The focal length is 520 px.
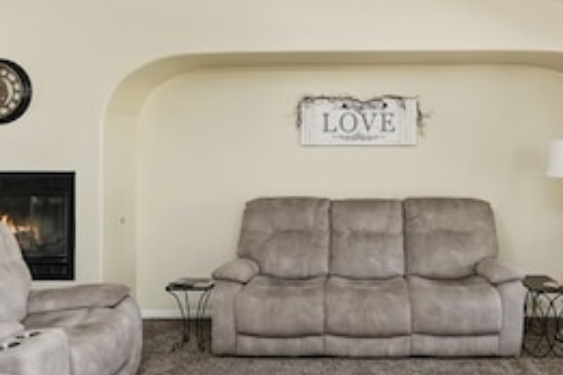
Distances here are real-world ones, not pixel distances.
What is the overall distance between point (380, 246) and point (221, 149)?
159cm

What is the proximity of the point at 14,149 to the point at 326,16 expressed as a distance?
2.50 m

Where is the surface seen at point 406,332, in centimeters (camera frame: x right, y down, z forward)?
(85, 93, 341)

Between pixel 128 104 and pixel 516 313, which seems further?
pixel 128 104

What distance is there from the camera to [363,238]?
3992mm

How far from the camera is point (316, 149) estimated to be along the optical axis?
4405mm

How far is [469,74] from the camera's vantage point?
412 centimetres

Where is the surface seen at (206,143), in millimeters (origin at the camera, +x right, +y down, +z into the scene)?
(-586, -400, 4574)

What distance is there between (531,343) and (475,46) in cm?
215

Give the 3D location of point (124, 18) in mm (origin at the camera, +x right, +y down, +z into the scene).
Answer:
(-1113, -1271, 3995)

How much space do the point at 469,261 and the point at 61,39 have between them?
11.3ft

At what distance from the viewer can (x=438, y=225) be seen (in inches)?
155

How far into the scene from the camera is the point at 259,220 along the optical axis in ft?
13.7

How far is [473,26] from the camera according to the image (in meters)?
3.52

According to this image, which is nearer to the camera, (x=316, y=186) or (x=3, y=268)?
(x=3, y=268)

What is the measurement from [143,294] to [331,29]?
2.72 metres

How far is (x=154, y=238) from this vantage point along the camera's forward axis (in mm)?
4707

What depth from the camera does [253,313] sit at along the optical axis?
357 cm

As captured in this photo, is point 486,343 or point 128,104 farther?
point 128,104

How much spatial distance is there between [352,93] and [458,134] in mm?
954

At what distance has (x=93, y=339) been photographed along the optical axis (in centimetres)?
284
